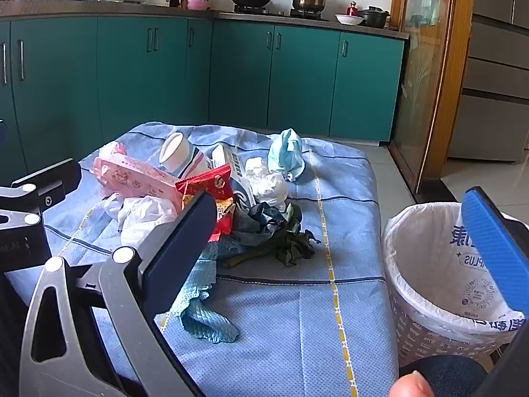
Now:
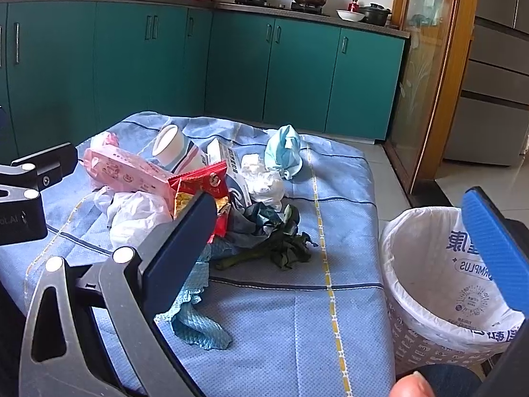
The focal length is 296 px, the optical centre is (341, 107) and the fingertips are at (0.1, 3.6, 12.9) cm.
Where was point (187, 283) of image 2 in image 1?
[191, 281]
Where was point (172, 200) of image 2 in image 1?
[179, 203]
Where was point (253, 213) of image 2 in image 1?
[257, 212]
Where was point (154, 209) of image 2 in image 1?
[162, 211]
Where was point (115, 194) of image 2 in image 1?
[125, 199]
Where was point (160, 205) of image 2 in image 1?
[168, 208]
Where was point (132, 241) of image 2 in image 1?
[138, 242]
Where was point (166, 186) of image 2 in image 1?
[173, 189]
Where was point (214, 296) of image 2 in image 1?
[221, 292]
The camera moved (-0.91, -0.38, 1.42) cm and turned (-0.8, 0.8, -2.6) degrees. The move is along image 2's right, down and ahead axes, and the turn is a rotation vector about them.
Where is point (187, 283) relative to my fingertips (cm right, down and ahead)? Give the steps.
In image 1: (191, 281)
Lens distortion: too large to triangulate
Depth by eye ~ 19.6 cm
Right of the camera ~ -13.3 cm
Down from the camera ~ 15.2 cm
From the fingertips = (right, down, depth) - fingertips = (-13.3, 15.2, 19.6) - (0.1, 3.6, 12.9) = (-13.4, 11.6, 6.7) cm
Would closing now pinch that exact spot? no
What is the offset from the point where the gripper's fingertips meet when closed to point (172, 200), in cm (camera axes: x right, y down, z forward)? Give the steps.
In image 1: (179, 203)
Lens distortion: too large to triangulate
Depth by eye ~ 26.1 cm
Right of the camera ~ -17.6 cm
Down from the camera ~ 9.7 cm
From the fingertips = (right, down, depth) - fingertips = (-17.6, 9.7, 26.1) - (0.1, 3.6, 12.9) = (-17.7, 6.1, 13.2) cm
Would closing now pinch that exact spot? no
